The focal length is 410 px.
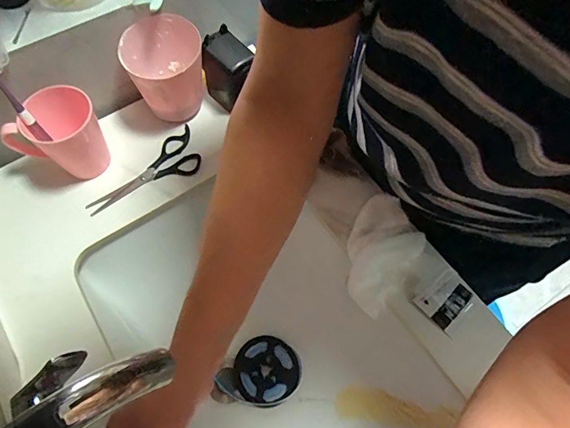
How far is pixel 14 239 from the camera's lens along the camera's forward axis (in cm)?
49.5

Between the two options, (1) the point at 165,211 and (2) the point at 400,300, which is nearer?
(2) the point at 400,300

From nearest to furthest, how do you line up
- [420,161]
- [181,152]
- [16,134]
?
[420,161]
[16,134]
[181,152]

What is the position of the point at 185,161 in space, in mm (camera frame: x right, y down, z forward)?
(-143, -76, 572)

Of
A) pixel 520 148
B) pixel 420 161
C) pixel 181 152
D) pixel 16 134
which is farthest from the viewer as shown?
pixel 181 152

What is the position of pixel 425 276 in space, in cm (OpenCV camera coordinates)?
(16.6, 7.4, 49.7)

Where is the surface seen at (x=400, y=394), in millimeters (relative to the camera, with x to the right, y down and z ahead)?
(159, 250, 582)

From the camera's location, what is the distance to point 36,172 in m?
0.566

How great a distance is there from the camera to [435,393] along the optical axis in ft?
1.888

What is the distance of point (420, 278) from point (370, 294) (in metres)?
0.063

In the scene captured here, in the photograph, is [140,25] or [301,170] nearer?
[301,170]

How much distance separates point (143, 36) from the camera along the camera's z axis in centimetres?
52.9

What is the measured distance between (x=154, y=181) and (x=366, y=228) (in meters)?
0.295

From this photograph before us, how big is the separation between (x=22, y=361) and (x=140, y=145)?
0.307 metres

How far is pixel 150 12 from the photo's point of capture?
510 millimetres

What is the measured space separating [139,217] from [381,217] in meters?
0.321

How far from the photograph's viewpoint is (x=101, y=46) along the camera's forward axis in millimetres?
511

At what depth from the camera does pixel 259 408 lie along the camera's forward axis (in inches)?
23.15

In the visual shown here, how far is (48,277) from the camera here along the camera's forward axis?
48.7 centimetres

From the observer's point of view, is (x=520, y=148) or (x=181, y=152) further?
(x=181, y=152)

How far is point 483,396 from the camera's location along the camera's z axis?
0.963ft

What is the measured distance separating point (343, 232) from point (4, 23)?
49.3 centimetres

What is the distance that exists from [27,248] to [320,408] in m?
0.451
